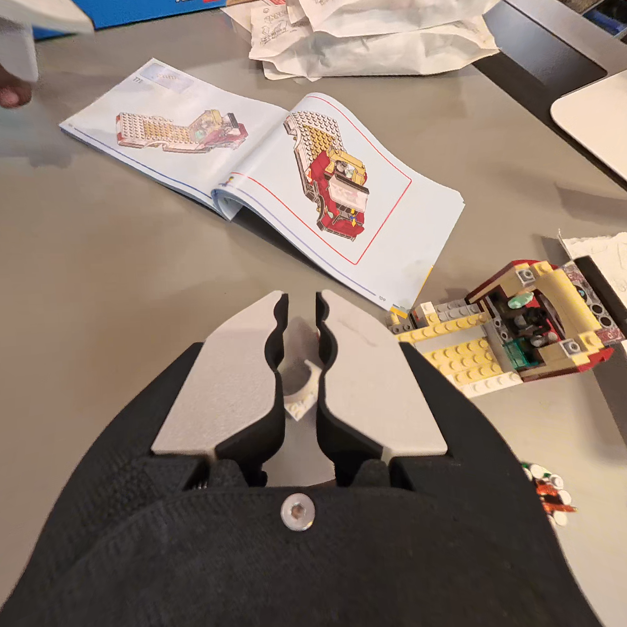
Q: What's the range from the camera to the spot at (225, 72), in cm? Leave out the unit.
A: 30.3
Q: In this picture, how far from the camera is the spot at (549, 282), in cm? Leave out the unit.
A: 14.8
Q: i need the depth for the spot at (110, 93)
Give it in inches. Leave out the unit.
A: 11.0
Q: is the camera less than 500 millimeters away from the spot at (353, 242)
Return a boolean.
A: True
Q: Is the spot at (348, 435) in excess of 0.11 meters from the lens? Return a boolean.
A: False
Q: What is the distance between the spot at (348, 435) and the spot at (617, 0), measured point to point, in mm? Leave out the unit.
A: 2417
